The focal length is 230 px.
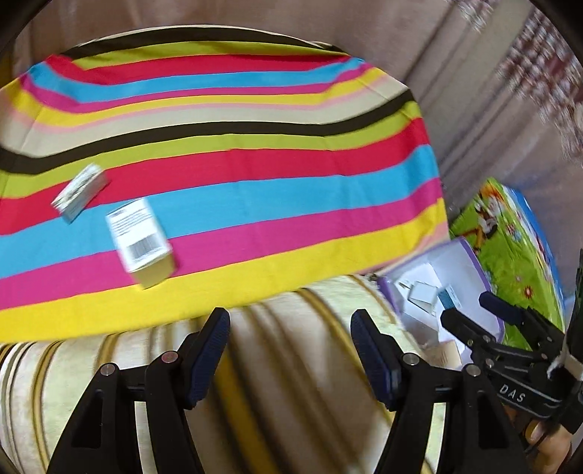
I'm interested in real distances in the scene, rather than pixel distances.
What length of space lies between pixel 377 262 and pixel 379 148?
23.9cm

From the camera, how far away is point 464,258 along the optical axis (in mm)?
388

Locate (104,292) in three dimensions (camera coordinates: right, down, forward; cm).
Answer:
(-17.6, 4.9, 16.1)

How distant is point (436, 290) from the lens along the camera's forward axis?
377 mm

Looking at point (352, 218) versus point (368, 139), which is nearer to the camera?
point (352, 218)

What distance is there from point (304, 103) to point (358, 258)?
0.389 meters

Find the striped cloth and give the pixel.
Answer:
[255,140]

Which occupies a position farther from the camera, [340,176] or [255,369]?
[340,176]

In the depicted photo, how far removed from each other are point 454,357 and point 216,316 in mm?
372

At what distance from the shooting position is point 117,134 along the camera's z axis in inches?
10.61

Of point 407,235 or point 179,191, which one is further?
point 407,235

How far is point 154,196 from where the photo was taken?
233mm

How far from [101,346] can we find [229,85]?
538mm

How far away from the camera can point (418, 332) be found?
1.081 ft

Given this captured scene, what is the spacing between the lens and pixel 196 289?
7.70 inches

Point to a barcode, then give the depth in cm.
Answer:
[143, 243], 16.2 cm

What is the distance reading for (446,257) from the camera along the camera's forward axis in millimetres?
428

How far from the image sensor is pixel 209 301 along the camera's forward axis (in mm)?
194

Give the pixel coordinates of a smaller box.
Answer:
[79,192]

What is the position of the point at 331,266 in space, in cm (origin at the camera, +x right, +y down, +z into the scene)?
(4.5, 3.3, 25.4)
